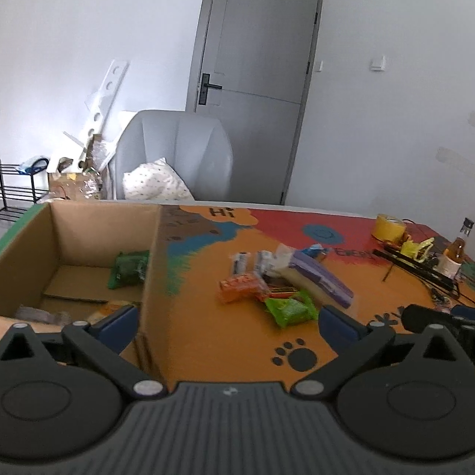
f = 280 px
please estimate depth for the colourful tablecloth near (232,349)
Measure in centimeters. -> 28.6 centimeters
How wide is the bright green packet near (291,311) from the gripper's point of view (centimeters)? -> 3.6 centimeters
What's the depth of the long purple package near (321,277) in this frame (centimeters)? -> 34.6 centimeters
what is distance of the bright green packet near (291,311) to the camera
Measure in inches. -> 12.5 inches
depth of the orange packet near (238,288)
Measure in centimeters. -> 34.3 centimeters
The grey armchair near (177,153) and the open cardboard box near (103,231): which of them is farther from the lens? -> the grey armchair
